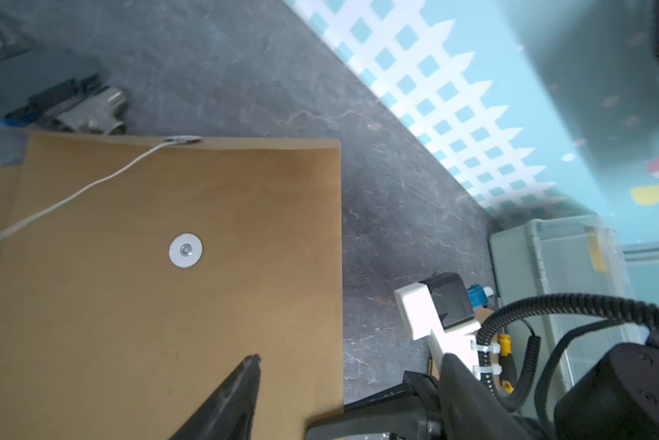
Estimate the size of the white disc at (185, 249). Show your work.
Real span ≈ 2.5 cm
Edges: (174, 239), (197, 261)
Apparent span = √((197 − 174)² + (261 − 239)²) = 32 px
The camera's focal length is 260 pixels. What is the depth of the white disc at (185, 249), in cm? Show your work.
Distance from the camera = focal length × real span ÷ apparent span = 260 × 2.5 ÷ 32 = 20.3 cm
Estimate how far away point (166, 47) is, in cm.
28.2
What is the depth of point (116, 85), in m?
0.247
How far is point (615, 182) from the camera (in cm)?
55.5
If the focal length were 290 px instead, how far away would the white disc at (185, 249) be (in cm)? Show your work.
Distance from the camera = focal length × real span ÷ apparent span = 290 × 2.5 ÷ 32 = 22.7 cm
